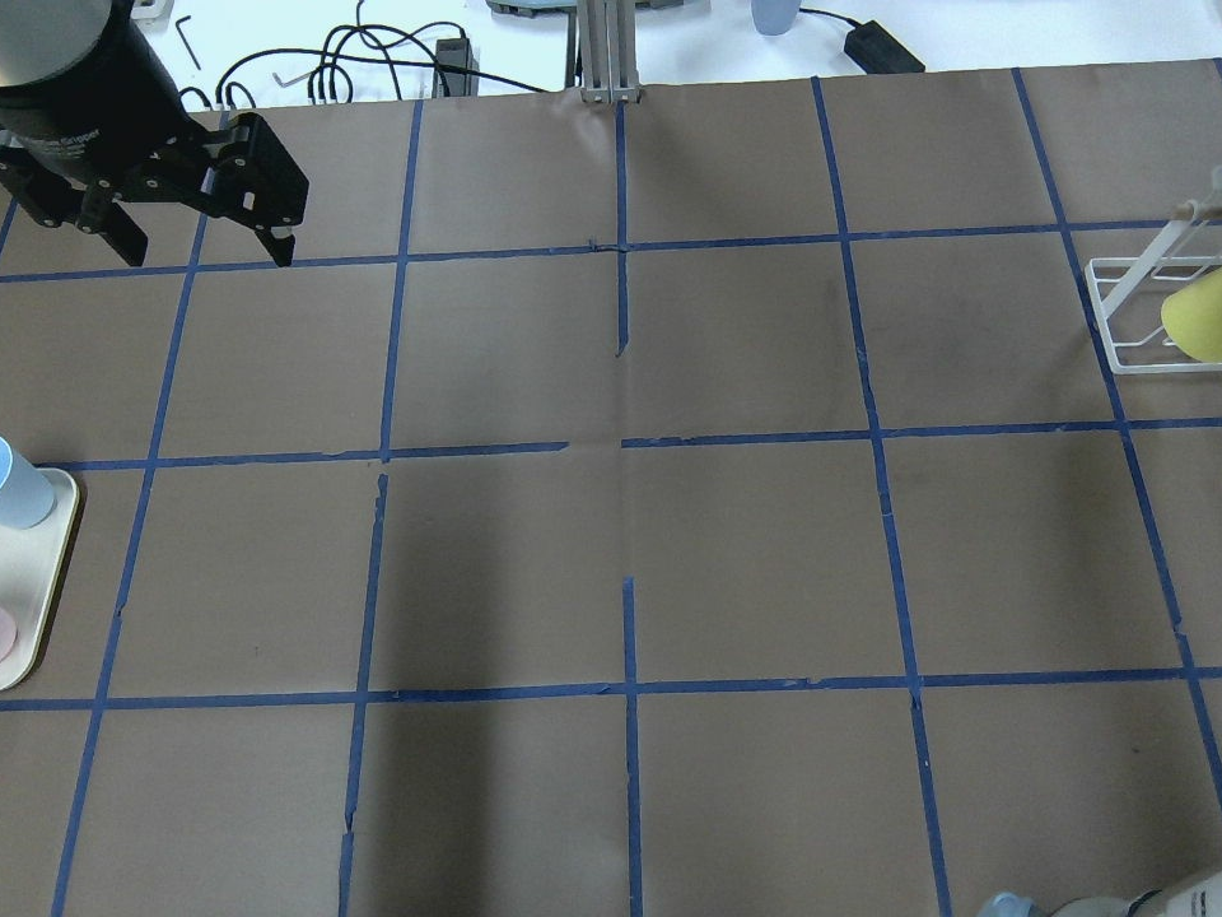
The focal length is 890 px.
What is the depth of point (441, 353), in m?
0.94
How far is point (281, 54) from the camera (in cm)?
124.1
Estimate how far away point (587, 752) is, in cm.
76.6
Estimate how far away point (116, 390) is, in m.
0.94
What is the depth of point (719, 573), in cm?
82.7
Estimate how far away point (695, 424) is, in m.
0.89
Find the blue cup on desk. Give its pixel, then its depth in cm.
(770, 17), 118.3 cm
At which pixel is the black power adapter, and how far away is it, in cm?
(867, 43), 116.2 cm
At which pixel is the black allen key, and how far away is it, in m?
(178, 22), 1.292 m
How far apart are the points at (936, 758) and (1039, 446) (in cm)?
31.8
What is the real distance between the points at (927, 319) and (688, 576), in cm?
37.4
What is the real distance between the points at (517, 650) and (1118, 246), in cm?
75.2
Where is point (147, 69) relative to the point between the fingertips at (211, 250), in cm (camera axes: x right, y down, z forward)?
3.0, -5.1, -13.5
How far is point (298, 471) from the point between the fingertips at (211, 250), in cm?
39.2
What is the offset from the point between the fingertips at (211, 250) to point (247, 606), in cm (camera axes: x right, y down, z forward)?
-9.7, 26.5, 29.4
